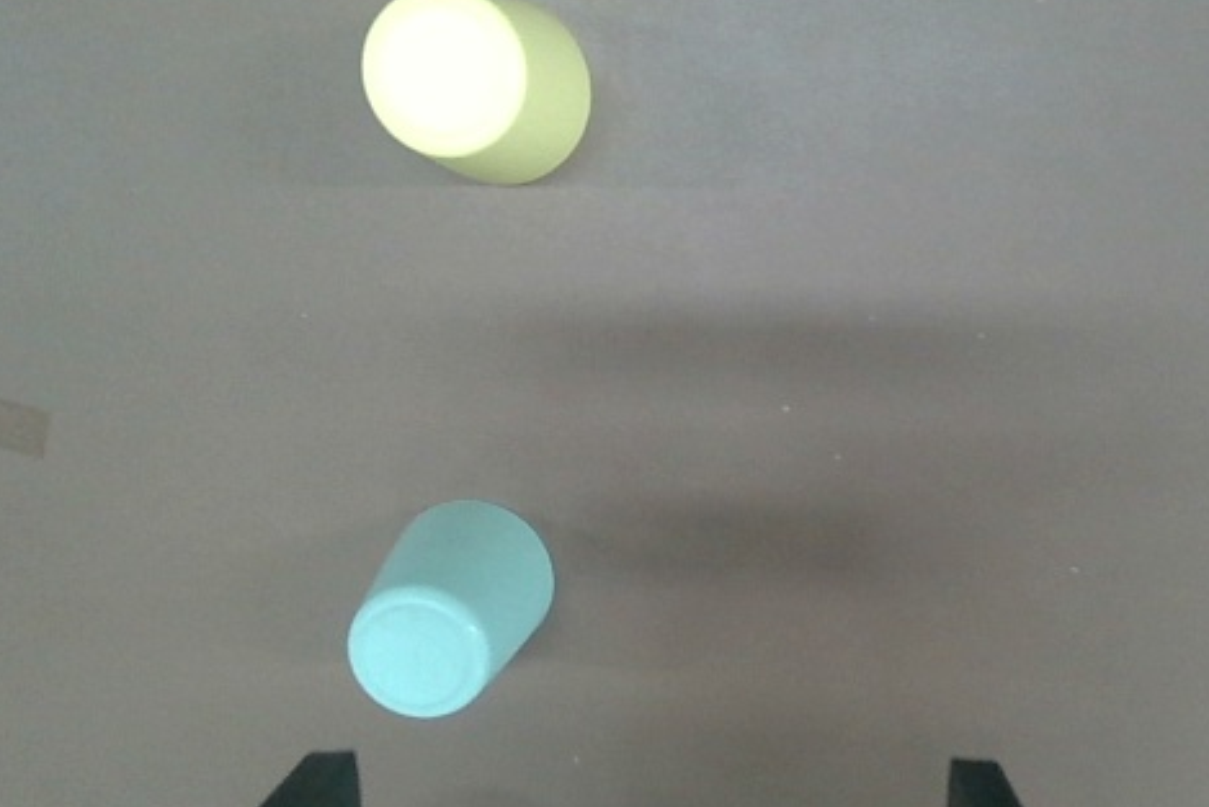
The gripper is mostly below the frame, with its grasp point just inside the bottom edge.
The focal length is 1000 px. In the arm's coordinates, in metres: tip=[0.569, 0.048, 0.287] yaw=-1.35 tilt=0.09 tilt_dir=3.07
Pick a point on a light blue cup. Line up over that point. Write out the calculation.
Light blue cup: at (457, 596)
Spot straight below the gripper: (717, 421)
Gap right in the image ≈ -0.100 m
Gap up in the image ≈ -0.052 m
Image right, in the arm's axes = (cos(yaw), sin(yaw)) = (cos(-1.35), sin(-1.35)) = (0.219, -0.976)
Image up, in the arm's axes = (-sin(yaw), cos(yaw)) = (0.976, 0.219)
Move = gap right × image right + gap up × image up = -0.100 × (0.219, -0.976) + (-0.052) × (0.976, 0.219) = (-0.073, 0.086) m
New position = tip + move = (0.569, 0.048) + (-0.073, 0.086) = (0.496, 0.134) m
Length of the move = √((-0.073)² + 0.086²) = 0.113 m
Lined up before moving (within 0.02 m)? 0.113 ≥ 0.02, so no
